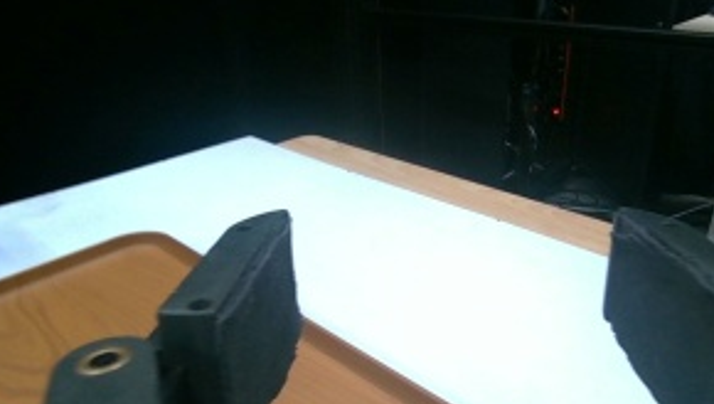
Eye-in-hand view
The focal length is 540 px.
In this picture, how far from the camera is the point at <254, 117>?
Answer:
~150.7 centimetres
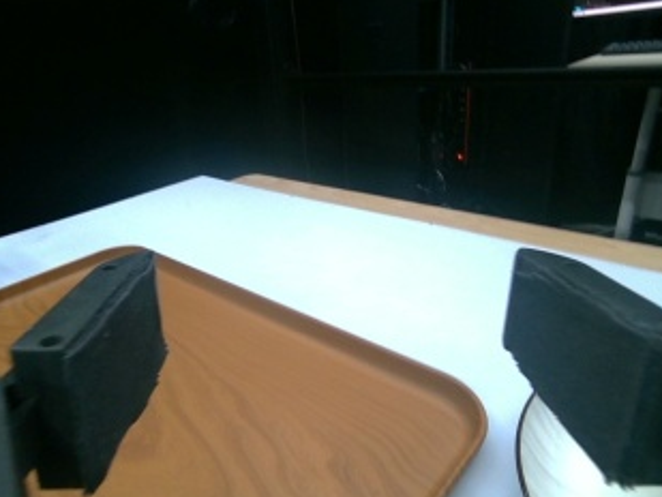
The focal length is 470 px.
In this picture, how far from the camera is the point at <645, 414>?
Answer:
~7.0 centimetres
